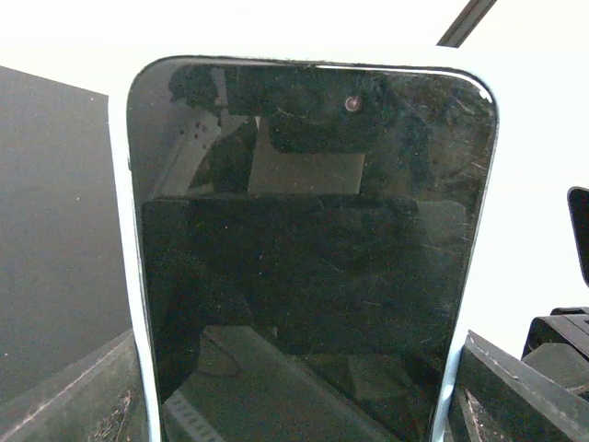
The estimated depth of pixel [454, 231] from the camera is 77 millimeters.
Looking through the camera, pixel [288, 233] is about 79 millimeters away.
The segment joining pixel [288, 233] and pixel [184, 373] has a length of 44 millimeters.
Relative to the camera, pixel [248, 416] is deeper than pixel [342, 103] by 21 millimeters.
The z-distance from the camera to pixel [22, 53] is 469 millimeters.
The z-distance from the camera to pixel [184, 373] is 87 millimeters.
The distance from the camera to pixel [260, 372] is 89 millimeters.
